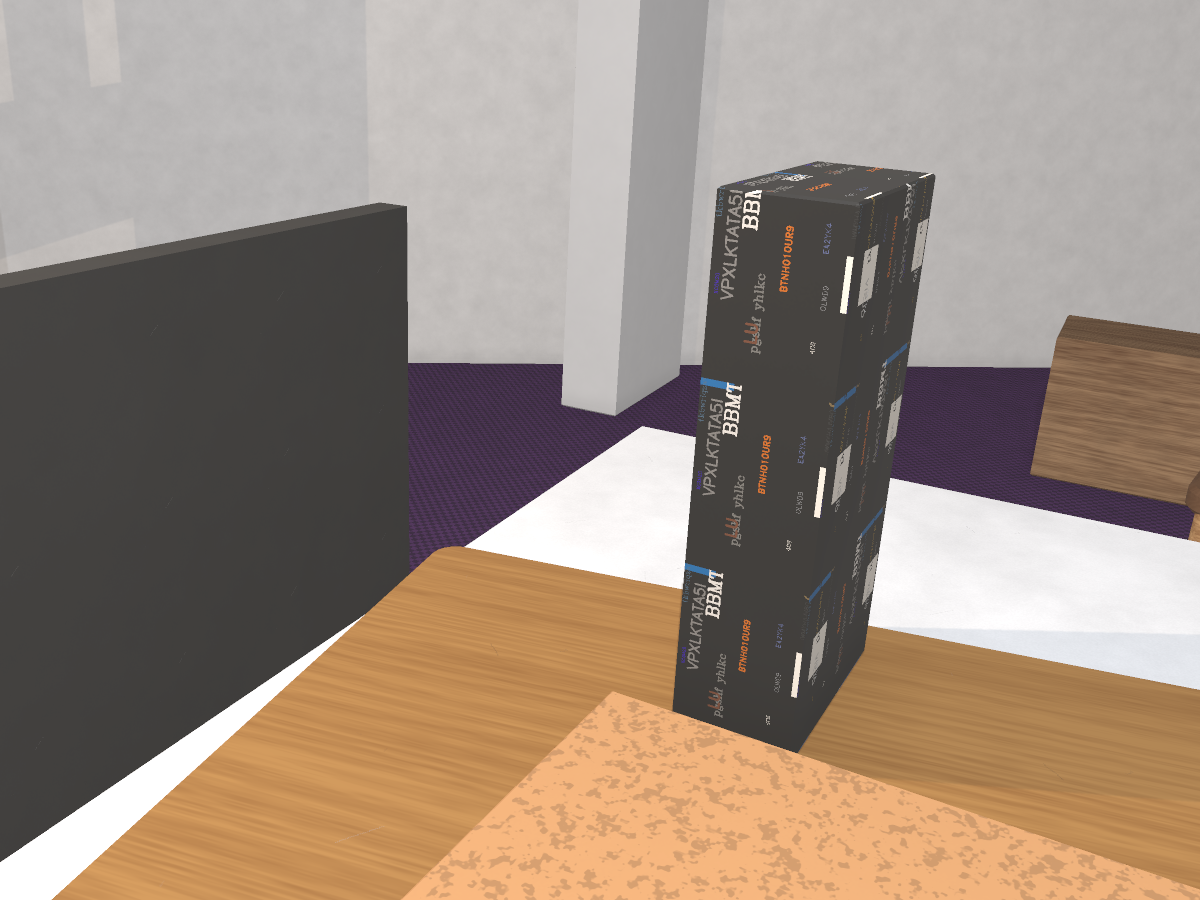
Prompt: Given 660 millimetres, is the box at pixel 795,439 nearer the camera than that? Yes or no?
Response: yes

Prompt: how far away is pixel 842,539 from the camera in this shot
(in millimeters) Roughly is fine. Don't use digits.
Response: three hundred sixty-two millimetres

Prompt: Need to know how much deeper pixel 671,132 is than pixel 617,713. (in millimeters) Roughly is fine. Don't use digits.
Response: two thousand five hundred seventy-seven millimetres

Prompt: the depth at pixel 837,568 (millimeters)? Roughly is fine. Don't use digits.
Response: three hundred sixty-five millimetres

Prompt: What's the depth of pixel 54,197 in this frame (millimeters)? Roughly is fine. Don't use digits.
Response: two thousand nine hundred sixty-six millimetres

Prompt: For my depth test, please say which of pixel 564,889 and pixel 831,428 is the farther object.
Response: pixel 831,428

